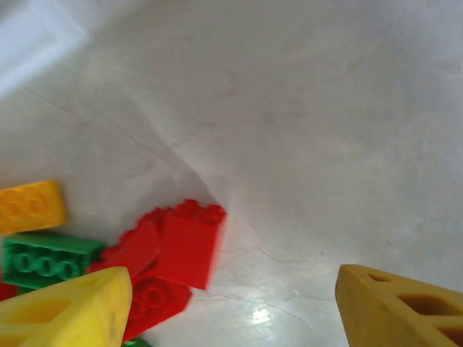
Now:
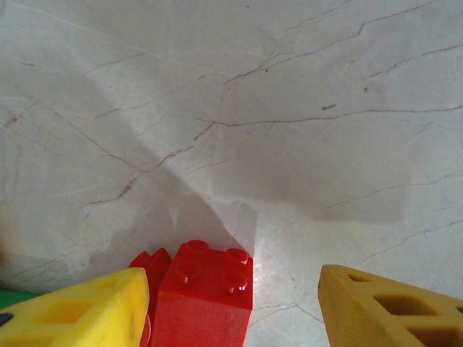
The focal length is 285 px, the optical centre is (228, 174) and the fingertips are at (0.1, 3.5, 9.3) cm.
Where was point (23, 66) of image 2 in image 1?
[93, 93]
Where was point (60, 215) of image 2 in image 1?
[106, 186]
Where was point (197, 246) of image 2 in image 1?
[189, 203]
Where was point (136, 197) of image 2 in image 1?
[155, 173]
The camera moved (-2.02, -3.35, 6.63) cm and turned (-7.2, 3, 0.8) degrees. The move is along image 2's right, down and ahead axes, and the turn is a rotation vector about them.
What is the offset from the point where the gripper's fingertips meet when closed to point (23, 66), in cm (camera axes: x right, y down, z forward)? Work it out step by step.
In image 1: (93, 93)
Lens distortion: small
With the camera's turn undone = (93, 93) rotated by (7.2, -3, -0.8) degrees = (66, 52)
Parallax in x = 66 - 23 = 43 px
Pixels from centre = 66 - 228 = -162 px
Depth = (focal length * move right - pixels from centre * move ahead) / parallax = (285 * (-2.02) - (-162) * 6.63) / 43 = (-575.7 - (-1074.06)) / 43 = 498.36 / 43 = 11.6 cm
Right of the camera = (x - centre x) * depth / focal length = (23 - 228) * 11.6 / 285 = -8.3 cm
Down from the camera = (y - centre y) * depth / focal length = (66 - 174) * 11.6 / 285 = -4.4 cm
From the fingertips = (right, down, depth) - fingertips = (-8.3, -4.4, 11.6) - (0.1, 3.5, 9.3) = (-8.4, -7.9, 2.3) cm
Would the fingertips close on that exact spot? no
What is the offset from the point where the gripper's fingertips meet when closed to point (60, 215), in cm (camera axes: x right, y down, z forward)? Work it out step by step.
In image 1: (106, 186)
Lens distortion: small
With the camera's turn undone = (106, 186) rotated by (7.2, -3, -0.8) degrees = (88, 152)
Parallax in y = 152 - 215 = -63 px
Pixels from centre = 152 - 174 = -22 px
Depth = (focal length * move down - pixels from centre * move ahead) / parallax = (285 * (-3.35) - (-22) * 6.63) / (-63) = (-954.75 - (-145.86)) / (-63) = -808.89 / (-63) = 12.8 cm
Right of the camera = (x - centre x) * depth / focal length = (60 - 228) * 12.8 / 285 = -7.5 cm
Down from the camera = (y - centre y) * depth / focal length = (215 - 174) * 12.8 / 285 = 1.8 cm
From the fingertips = (right, down, depth) - fingertips = (-7.5, 1.8, 12.8) - (0.1, 3.5, 9.3) = (-7.6, -1.7, 3.5) cm
Would the fingertips close on that exact spot? no
